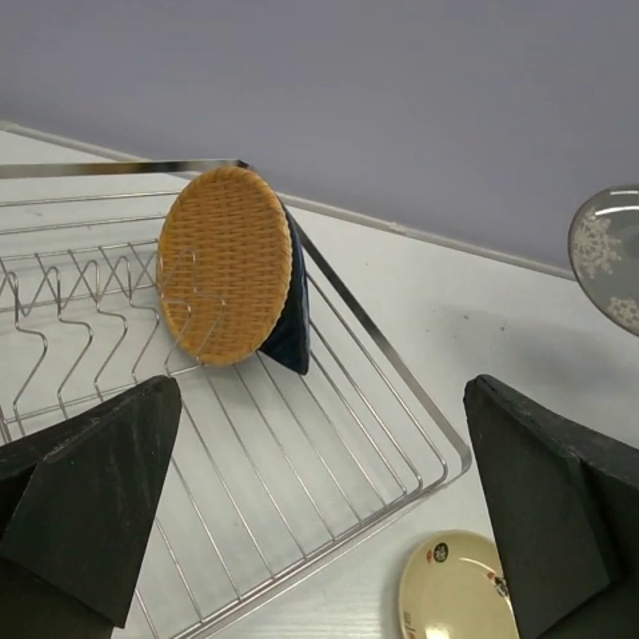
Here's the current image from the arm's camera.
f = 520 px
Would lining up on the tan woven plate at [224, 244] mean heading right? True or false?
false
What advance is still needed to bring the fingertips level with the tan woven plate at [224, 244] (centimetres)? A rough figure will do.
27 centimetres
